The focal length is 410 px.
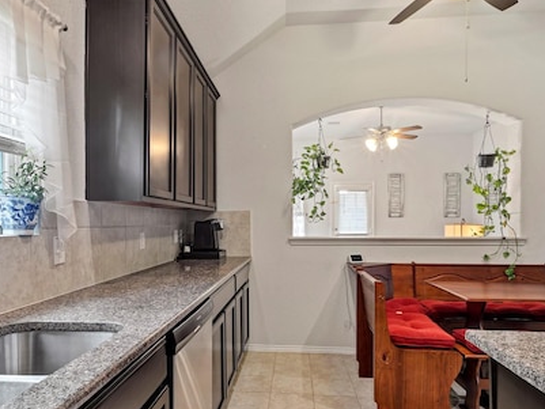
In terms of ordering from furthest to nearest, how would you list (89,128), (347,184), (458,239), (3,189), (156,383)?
(347,184), (458,239), (89,128), (3,189), (156,383)

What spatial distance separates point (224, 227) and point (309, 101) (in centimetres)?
145

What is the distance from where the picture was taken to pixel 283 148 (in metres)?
3.93

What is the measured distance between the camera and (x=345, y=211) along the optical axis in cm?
804

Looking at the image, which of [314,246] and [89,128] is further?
[314,246]

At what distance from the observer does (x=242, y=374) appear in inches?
127

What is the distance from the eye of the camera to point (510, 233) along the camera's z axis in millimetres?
3930

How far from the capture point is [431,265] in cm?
373

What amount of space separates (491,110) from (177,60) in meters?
2.91

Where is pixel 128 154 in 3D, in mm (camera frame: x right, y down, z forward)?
(-735, -253, 2022)

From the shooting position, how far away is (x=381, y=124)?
21.2 ft

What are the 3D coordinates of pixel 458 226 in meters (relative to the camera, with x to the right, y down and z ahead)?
(3.05, 0.38, 6.96)

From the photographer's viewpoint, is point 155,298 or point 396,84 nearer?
point 155,298

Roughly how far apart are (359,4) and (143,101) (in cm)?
242

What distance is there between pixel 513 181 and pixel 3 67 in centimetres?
420

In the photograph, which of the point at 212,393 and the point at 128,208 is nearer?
the point at 212,393

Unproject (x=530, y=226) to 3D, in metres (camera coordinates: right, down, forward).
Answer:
(2.32, 0.21, 3.86)

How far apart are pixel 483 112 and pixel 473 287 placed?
1854 millimetres

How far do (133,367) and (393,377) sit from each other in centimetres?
199

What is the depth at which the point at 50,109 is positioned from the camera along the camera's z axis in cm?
164

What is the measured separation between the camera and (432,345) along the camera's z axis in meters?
2.55

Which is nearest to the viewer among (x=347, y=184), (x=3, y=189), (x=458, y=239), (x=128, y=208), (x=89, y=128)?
(x=3, y=189)

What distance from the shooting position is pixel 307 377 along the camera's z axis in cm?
323
